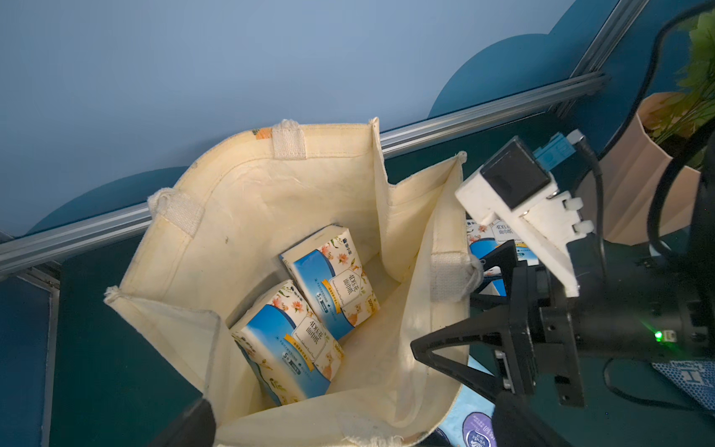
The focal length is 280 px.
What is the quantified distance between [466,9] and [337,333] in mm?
510

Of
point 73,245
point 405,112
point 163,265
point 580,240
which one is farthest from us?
point 405,112

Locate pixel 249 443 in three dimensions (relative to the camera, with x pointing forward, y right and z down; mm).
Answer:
(173, -69, 131)

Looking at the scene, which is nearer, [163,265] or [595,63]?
[163,265]

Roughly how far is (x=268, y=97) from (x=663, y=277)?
466 millimetres

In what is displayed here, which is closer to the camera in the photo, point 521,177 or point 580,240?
point 521,177

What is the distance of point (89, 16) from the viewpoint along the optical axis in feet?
0.946

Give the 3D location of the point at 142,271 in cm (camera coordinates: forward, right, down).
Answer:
(21.0, -16.4, 3.4)

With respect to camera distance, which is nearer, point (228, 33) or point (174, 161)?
point (228, 33)

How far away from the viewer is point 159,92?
0.366m

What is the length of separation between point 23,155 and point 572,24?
941 mm

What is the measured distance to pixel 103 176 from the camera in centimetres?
41.5

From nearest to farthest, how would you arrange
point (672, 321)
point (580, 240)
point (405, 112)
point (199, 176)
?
point (672, 321)
point (580, 240)
point (199, 176)
point (405, 112)

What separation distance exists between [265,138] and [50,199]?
39.7 centimetres

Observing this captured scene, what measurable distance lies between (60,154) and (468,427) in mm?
619

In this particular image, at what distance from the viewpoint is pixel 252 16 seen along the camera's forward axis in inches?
13.82

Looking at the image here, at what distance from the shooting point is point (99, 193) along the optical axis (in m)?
0.432

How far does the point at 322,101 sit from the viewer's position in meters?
0.479

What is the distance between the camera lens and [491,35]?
0.529 meters

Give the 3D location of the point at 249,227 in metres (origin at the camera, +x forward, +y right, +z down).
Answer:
(0.320, -0.125, 0.005)

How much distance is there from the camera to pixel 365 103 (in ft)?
1.711

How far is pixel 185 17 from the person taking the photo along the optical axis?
32.3cm

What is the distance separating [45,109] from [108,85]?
74 mm
